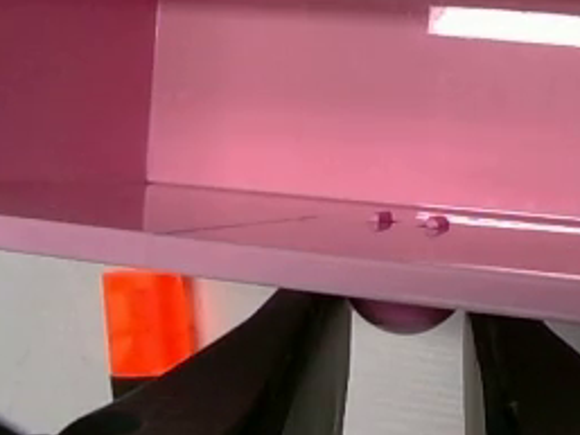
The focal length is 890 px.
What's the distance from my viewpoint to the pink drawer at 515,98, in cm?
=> 15.5 centimetres
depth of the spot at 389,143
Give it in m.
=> 0.167 metres
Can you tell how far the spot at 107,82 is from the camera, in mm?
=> 179 millimetres
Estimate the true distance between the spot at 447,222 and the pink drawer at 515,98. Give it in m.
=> 0.026 metres
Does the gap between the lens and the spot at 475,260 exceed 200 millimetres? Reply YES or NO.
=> NO
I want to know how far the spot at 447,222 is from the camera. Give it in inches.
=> 6.1 inches
